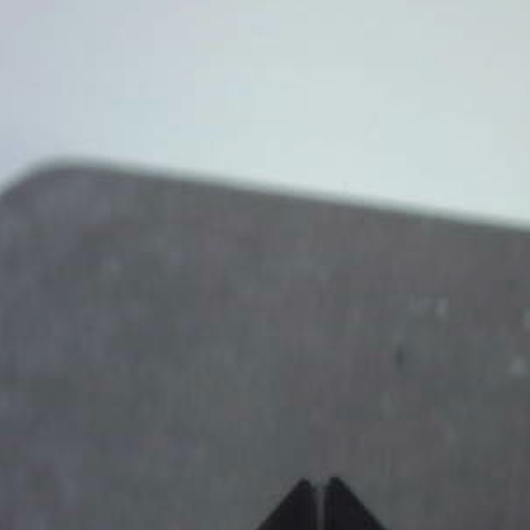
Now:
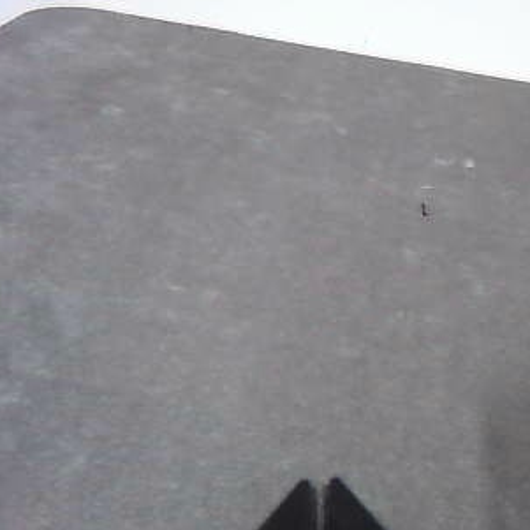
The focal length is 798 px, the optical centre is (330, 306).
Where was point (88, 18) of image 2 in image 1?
[90, 173]
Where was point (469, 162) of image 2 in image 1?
[442, 306]
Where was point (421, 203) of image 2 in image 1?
[398, 350]
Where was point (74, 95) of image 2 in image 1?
[77, 252]
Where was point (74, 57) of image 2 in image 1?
[77, 213]
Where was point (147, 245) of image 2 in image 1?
[142, 403]
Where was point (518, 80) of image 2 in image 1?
[488, 220]
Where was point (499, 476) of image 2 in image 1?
out of view
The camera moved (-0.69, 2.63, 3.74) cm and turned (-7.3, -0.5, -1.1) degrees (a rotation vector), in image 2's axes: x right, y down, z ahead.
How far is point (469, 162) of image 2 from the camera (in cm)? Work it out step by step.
In image 1: (442, 306)
Lens distortion: small
Corrected for the turn = (442, 306) rotated by (7.3, 0.5, 1.1) degrees = (451, 206)
Parallax in y = 206 - 162 = 44 px
Pixels from centre = 206 - 306 = -100 px
Depth = (focal length * move down - pixels from centre * move ahead) / parallax = (798 * 2.63 - (-100) * 3.74) / 44 = (2098.74 - (-374)) / 44 = 2472.74 / 44 = 56.2 cm
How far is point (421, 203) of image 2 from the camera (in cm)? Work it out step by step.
In image 1: (398, 350)
Lens distortion: small
Corrected for the turn = (398, 350) rotated by (7.3, 0.5, 1.1) degrees = (405, 250)
Parallax in y = 250 - 203 = 47 px
Pixels from centre = 250 - 306 = -56 px
Depth = (focal length * move down - pixels from centre * move ahead) / parallax = (798 * 2.63 - (-56) * 3.74) / 47 = (2098.74 - (-209.44)) / 47 = 2308.18 / 47 = 49.1 cm
